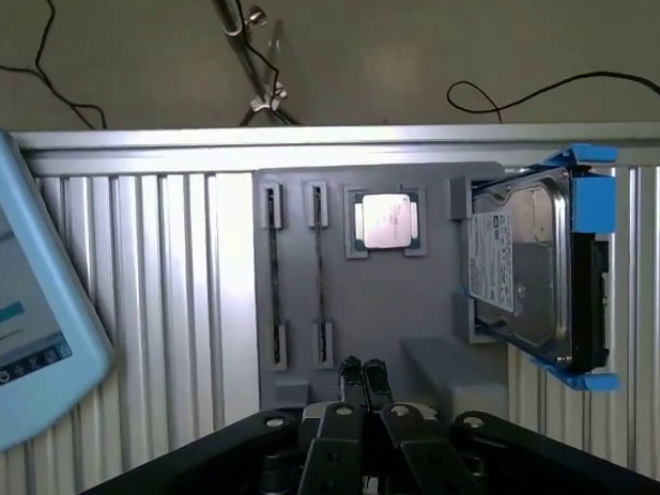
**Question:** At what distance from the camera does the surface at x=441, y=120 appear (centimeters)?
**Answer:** ~121.3 cm

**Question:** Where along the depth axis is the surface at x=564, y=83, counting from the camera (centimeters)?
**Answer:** ~122.0 cm

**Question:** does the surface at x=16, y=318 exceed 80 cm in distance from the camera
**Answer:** no

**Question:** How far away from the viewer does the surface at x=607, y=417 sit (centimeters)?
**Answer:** ~36.1 cm

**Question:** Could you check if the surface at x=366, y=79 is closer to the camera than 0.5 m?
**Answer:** no

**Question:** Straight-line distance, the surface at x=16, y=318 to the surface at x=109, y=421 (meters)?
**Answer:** ~0.113 m

